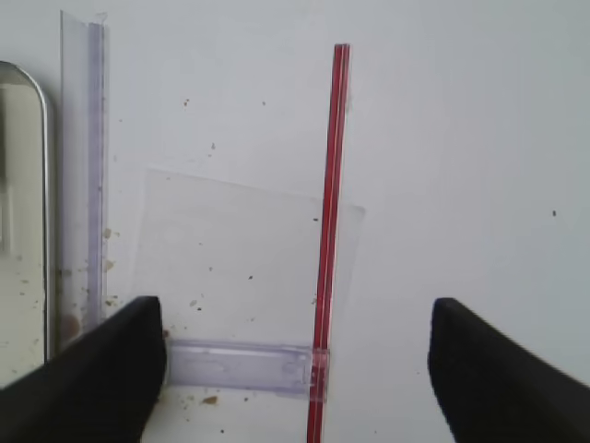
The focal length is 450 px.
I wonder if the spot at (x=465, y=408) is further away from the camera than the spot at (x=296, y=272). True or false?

false

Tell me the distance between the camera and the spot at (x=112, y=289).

0.327m.

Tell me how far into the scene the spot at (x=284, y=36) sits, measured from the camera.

Its depth is about 0.303m.

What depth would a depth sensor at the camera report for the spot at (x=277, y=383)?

The spot at (x=277, y=383) sits about 0.332m away.

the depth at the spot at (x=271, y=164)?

Roughly 0.314m from the viewpoint.

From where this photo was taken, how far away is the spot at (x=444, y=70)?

The camera is 0.304m from the spot at (x=444, y=70).

